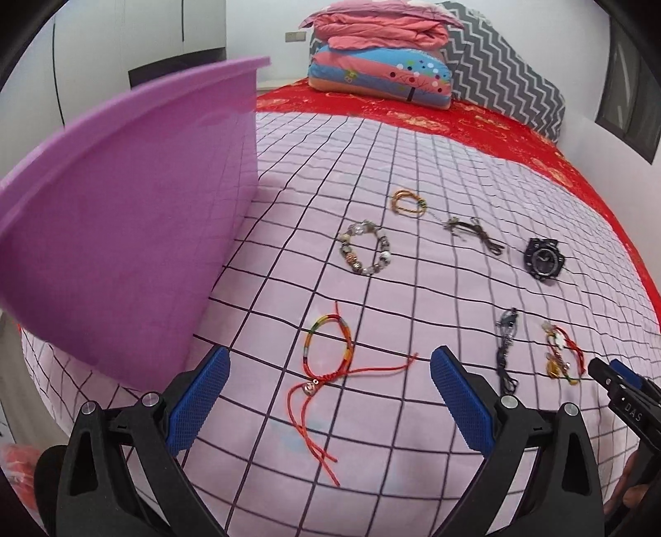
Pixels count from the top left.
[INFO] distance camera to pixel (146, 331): 12.4 centimeters
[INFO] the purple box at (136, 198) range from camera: 9.6 centimeters
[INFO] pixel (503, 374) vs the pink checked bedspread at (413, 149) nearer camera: Pixel (503, 374)
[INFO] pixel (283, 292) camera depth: 22.9 centimeters
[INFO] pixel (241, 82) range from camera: 17.1 centimeters
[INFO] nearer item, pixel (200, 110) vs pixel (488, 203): Pixel (200, 110)
